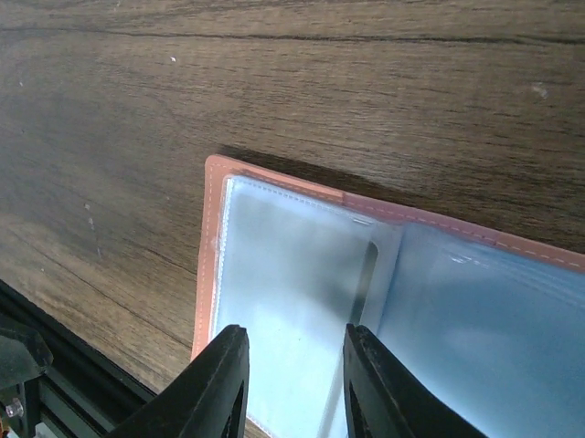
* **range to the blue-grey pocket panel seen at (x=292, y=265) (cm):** 11.8
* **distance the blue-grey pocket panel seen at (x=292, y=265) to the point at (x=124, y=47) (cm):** 12.8
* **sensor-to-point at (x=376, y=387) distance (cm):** 6.7
